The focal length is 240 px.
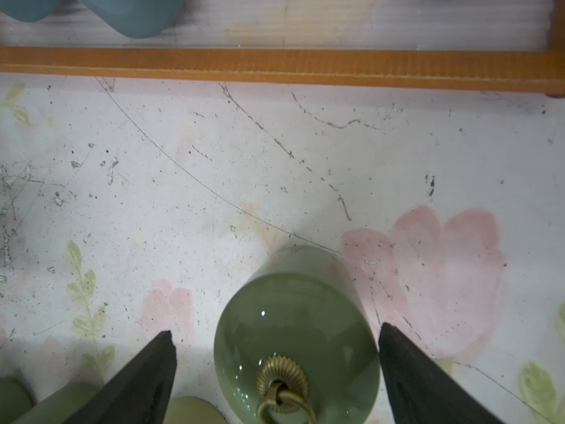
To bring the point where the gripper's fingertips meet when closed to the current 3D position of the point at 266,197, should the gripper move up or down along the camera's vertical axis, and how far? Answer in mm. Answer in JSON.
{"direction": "up", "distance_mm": 59}

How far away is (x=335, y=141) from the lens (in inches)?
6.89

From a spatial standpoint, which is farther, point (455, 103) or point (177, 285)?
point (177, 285)

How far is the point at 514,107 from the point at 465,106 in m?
0.028

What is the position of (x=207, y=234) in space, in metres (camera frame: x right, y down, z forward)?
(-0.063, 0.017, 0.196)

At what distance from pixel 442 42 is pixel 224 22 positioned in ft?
0.516

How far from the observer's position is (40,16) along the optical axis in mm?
189

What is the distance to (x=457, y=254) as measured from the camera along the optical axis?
165 millimetres

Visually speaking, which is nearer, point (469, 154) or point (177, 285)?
point (469, 154)

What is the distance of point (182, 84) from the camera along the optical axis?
0.638ft

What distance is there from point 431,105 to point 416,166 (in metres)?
0.040

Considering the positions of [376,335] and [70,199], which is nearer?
[376,335]

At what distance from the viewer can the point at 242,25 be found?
18.0 centimetres

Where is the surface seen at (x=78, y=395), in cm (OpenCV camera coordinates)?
(-18.0, 15.1, 20.6)

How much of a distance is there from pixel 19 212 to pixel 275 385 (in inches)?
12.00

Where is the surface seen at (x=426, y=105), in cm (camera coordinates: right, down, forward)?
(9.8, -6.8, 16.4)

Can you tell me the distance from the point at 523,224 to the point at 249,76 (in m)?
0.201

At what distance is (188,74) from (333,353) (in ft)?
0.605

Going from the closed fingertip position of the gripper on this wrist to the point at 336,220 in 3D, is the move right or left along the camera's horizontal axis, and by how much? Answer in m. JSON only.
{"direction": "right", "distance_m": 0.042}

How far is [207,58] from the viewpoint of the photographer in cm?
16.5

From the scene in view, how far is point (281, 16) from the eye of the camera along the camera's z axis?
175 millimetres

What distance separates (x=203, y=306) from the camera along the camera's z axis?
19.9 centimetres

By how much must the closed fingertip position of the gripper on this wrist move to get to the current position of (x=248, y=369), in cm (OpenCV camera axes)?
(-1.1, 0.9, -0.2)

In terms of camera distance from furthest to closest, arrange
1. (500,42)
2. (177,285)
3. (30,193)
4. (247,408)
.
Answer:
(30,193)
(177,285)
(500,42)
(247,408)

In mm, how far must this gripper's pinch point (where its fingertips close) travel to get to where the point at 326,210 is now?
102

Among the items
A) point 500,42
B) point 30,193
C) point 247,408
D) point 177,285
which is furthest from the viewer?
point 30,193

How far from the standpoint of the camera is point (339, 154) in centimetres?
17.5
